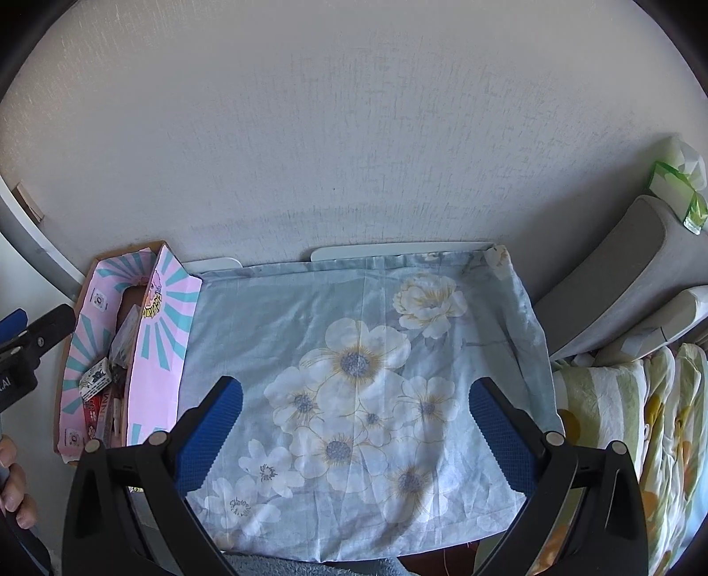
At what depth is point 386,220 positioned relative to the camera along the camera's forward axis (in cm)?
32.3

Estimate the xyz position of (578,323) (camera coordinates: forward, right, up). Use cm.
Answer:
(34.9, 38.9, -4.4)

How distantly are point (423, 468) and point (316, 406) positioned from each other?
157mm

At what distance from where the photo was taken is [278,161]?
8.88 inches

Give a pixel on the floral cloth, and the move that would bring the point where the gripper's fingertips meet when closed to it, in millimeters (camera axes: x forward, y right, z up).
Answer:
(363,381), offset (206, 11, -70)

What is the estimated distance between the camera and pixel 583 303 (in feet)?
1.103

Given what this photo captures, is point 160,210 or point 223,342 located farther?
point 223,342

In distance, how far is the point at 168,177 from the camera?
0.659 ft

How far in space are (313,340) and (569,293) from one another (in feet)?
1.435

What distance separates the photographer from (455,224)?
0.338 m

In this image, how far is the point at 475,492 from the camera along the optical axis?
256 mm

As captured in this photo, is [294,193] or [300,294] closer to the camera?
[294,193]

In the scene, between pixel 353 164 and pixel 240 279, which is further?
pixel 240 279

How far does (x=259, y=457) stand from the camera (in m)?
0.287

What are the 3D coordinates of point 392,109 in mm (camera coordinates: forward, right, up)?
(196, 34, 165)

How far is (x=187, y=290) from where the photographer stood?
34.2 centimetres

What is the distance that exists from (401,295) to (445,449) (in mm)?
218

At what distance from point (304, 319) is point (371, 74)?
30.6cm
